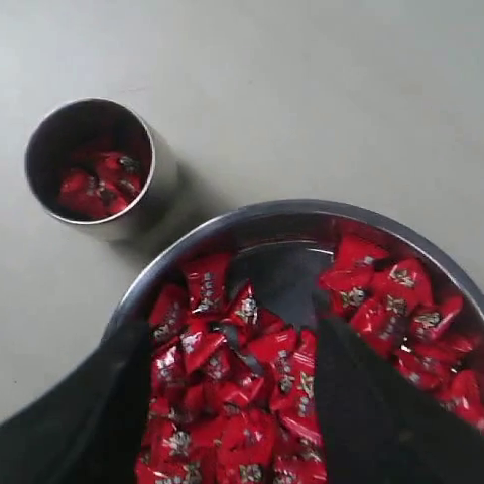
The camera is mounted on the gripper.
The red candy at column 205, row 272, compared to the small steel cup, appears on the right side in the image.
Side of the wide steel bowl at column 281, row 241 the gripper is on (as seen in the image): left
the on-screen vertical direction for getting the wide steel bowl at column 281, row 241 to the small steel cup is up
